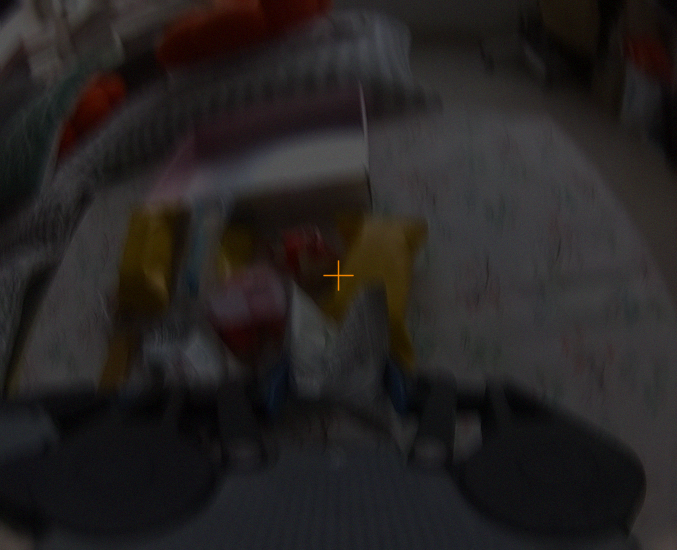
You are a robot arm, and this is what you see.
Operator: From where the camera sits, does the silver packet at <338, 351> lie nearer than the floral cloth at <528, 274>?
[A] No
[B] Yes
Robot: B
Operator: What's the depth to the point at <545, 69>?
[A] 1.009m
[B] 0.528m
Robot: A
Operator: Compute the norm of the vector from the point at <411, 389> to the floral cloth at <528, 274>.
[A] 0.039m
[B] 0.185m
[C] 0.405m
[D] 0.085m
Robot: B
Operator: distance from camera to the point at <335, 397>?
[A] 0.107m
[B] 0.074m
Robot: A
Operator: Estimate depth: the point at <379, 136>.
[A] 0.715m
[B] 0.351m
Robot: B
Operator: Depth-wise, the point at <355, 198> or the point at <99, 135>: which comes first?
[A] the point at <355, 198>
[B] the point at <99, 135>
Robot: A
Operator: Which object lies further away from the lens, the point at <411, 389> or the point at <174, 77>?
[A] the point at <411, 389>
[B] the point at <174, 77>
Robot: B
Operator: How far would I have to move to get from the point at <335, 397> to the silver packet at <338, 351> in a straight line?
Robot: 0.017m
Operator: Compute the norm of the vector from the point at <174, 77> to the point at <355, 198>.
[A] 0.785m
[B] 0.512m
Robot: B
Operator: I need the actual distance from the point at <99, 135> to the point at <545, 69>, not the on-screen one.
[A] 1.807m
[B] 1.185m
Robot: A
